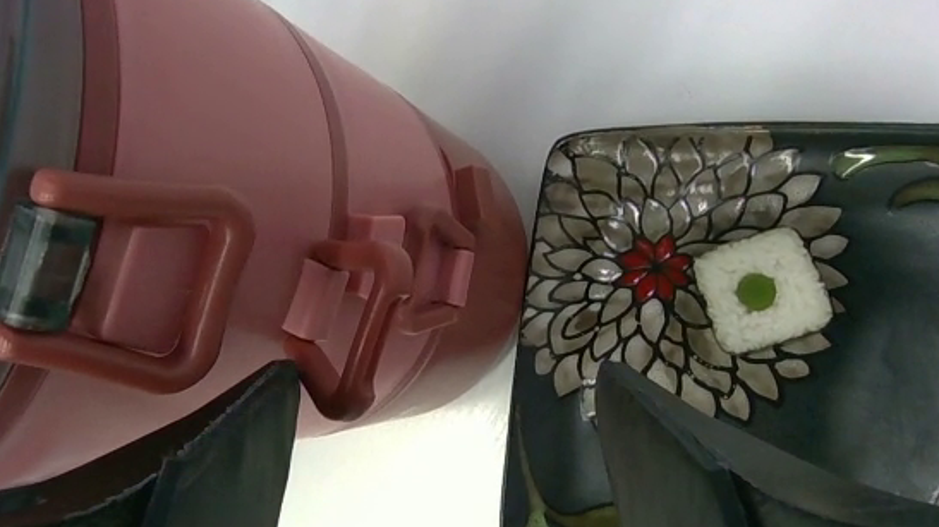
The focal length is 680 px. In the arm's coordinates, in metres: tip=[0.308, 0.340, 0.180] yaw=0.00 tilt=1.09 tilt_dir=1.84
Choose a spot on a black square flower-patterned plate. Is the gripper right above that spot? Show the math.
Black square flower-patterned plate: at (883, 399)
Going straight down, the gripper lands at: (621, 383)
Gap right in the image ≈ 0.098 m
Gap up in the image ≈ -0.007 m
Image right, in the arm's axes = (cos(yaw), sin(yaw)) = (cos(0.00), sin(0.00)) = (1.000, 0.000)
Image up, in the arm's axes = (-sin(yaw), cos(yaw)) = (0.000, 1.000)
Move = gap right * image right + gap up * image up = 0.098 * (1.000, 0.000) + (-0.007) * (0.000, 1.000) = (0.098, -0.007) m
Goal = tip + move = (0.308, 0.340) + (0.098, -0.007) = (0.406, 0.333) m
Length of the move = sqrt(0.098^2 + (-0.007)^2) = 0.098 m
Lined up (within 0.02 m)? 0.098 >= 0.02, so no
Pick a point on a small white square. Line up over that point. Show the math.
Small white square: at (730, 273)
Going straight down, the gripper lands at: (621, 383)
Gap right in the image ≈ 0.050 m
Gap up in the image ≈ 0.040 m
Image right, in the arm's axes = (cos(yaw), sin(yaw)) = (cos(0.00), sin(0.00)) = (1.000, 0.000)
Image up, in the arm's axes = (-sin(yaw), cos(yaw)) = (0.000, 1.000)
Move = gap right * image right + gap up * image up = 0.050 * (1.000, 0.000) + 0.040 * (0.000, 1.000) = (0.050, 0.040) m
Goal = tip + move = (0.308, 0.340) + (0.050, 0.040) = (0.358, 0.380) m
Length of the move = sqrt(0.050^2 + 0.040^2) = 0.064 m
Lined up to begin with (within 0.02 m)? 0.064 >= 0.02, so no
